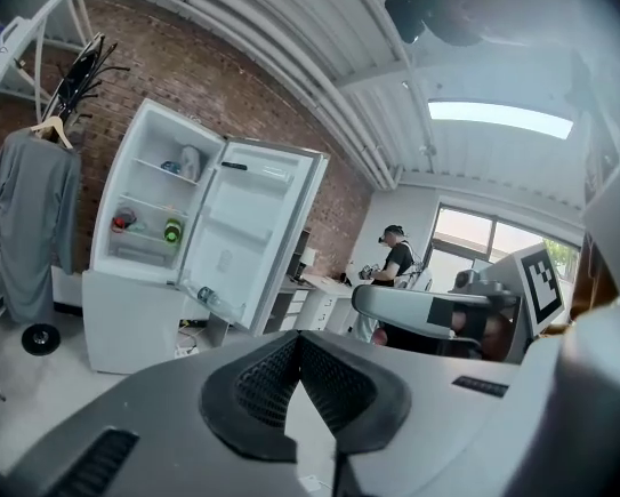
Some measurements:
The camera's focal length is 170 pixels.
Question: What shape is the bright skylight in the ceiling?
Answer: It is a long, slightly curved rectangle.

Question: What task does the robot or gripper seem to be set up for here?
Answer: Handling items in a fridge

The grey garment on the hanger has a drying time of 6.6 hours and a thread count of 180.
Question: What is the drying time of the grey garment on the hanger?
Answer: The drying time of the grey garment is 6.6 hours.

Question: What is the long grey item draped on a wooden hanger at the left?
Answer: It is a long-sleeved garment.

Question: Checking: how far is the fridge at [154, 240] from my camera right now? Report lengths in metres. Tell me briefly.
Answer: Roughly 0.712 metres.

Question: Please identify which of the spot at pixel [308, 304] and the spot at pixel [436, 254] is nearest the camera. Tell me briefly.
Answer: The spot at pixel [308, 304] is in front.

Question: Depth reading at the spot at pixel [320, 341]? Report lengths in metres. Tell me briefly.
Answer: Roughly 0.089 metres from the viewpoint.

